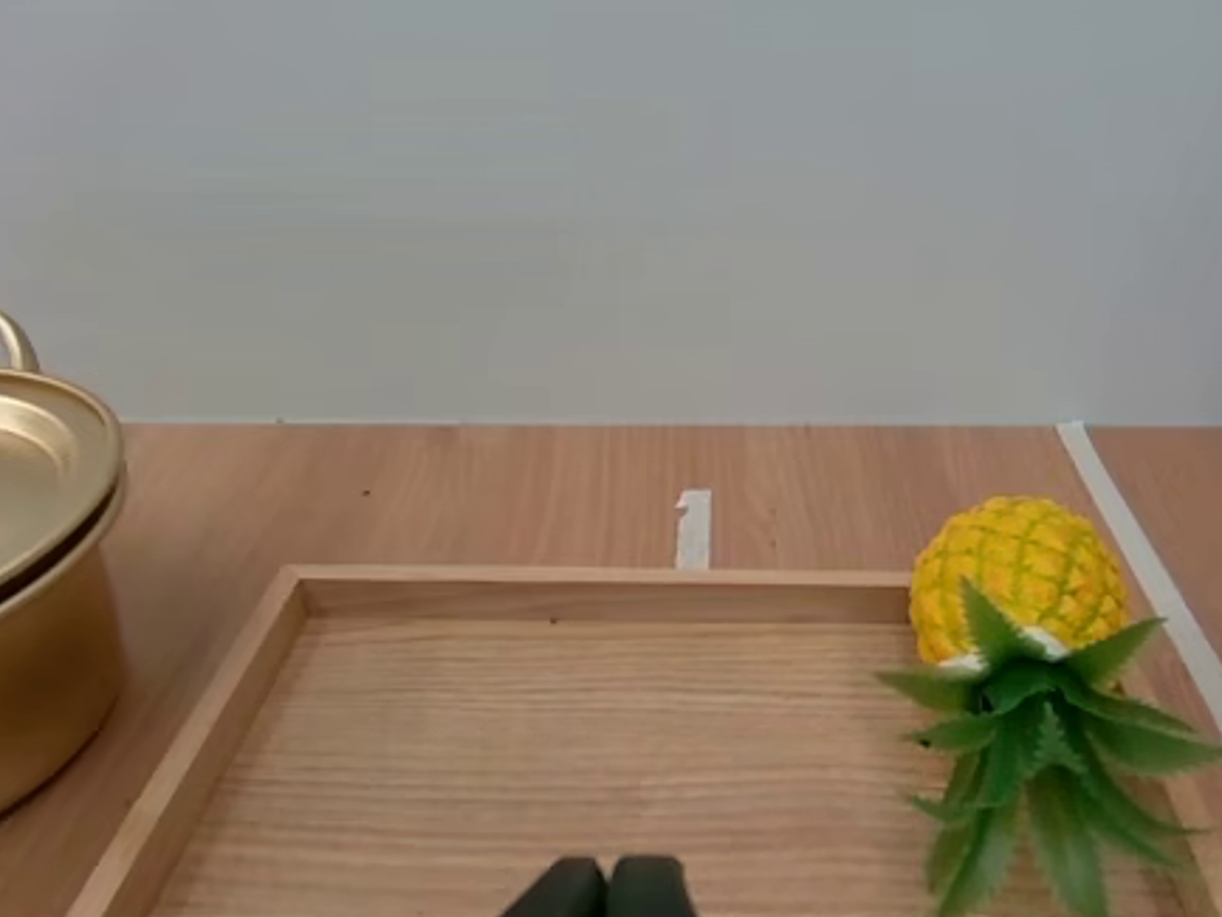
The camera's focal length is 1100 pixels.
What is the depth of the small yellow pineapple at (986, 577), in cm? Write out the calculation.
Physical size ≈ 5.4 cm
Edges: (912, 583), (1118, 569)
Size in the image = √((1118 - 912)² + (583 - 569)²) = 206 px
Depth = focal length · physical size / size in the image = 1100 · 5.4 / 206 = 28.8 cm
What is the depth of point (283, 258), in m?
0.441
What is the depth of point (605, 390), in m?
0.476
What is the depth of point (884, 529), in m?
0.416
